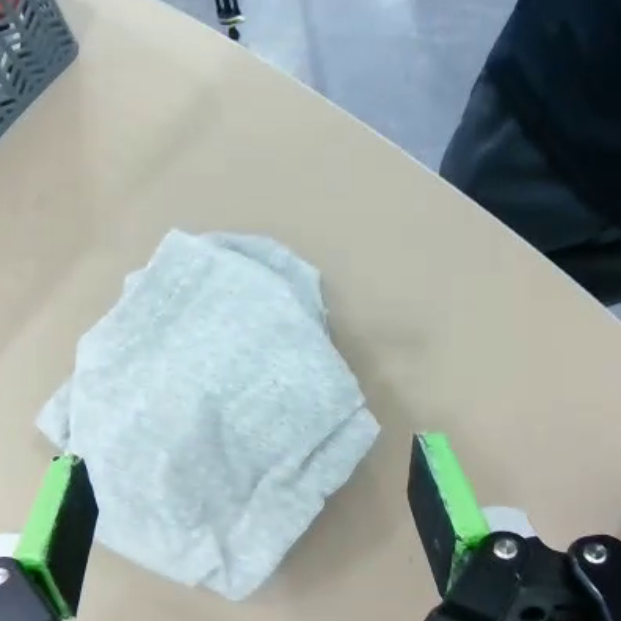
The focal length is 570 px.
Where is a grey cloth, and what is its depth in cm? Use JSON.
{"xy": [210, 408], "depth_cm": 29.8}
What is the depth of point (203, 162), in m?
0.389
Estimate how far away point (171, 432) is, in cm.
29.9
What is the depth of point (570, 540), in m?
0.309
